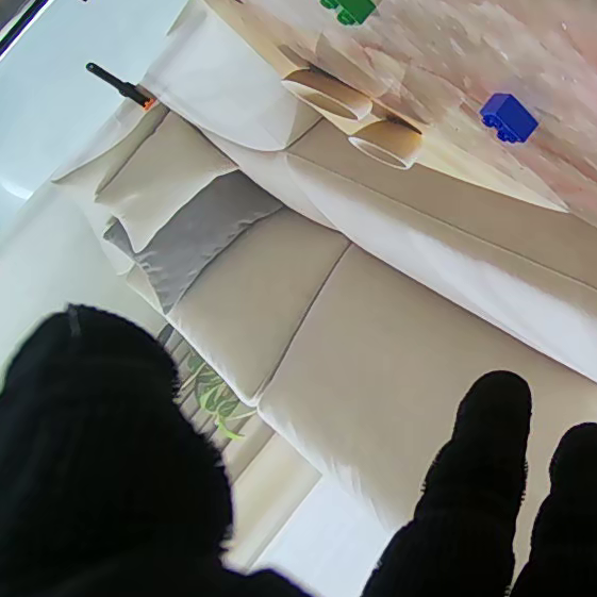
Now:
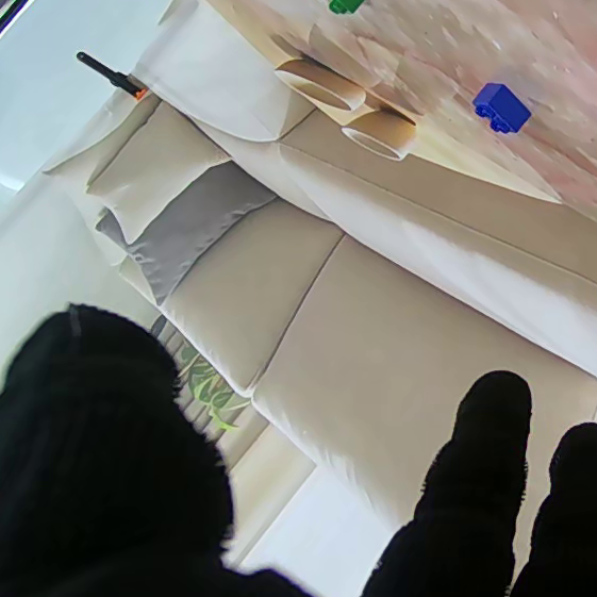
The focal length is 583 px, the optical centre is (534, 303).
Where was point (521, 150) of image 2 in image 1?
[528, 159]
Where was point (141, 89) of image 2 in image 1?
[149, 99]
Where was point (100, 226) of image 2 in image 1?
[108, 235]
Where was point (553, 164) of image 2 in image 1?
[560, 173]
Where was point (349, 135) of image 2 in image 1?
[356, 144]
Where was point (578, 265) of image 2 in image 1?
[584, 274]
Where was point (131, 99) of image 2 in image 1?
[139, 109]
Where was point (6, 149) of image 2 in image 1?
[16, 158]
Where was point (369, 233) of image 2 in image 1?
[375, 242]
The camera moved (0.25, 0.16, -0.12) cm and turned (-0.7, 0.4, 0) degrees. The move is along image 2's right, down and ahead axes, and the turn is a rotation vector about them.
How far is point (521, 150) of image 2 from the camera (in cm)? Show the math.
Match in image 1: (528, 159)
Lens distortion: small
With the camera's turn undone = (528, 159) rotated by (0.7, -0.4, 0) degrees = (524, 151)
Shift in x = 524 - 521 = 3 px, too small to triangulate
Estimated depth: about 49.4 cm
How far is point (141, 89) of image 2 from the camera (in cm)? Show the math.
Match in image 1: (149, 99)
Lens distortion: small
With the camera's turn undone = (149, 99) rotated by (0.7, -0.4, 0) degrees = (141, 90)
Shift in y = 90 - 89 = 1 px, too small to triangulate
Estimated depth: about 89.5 cm
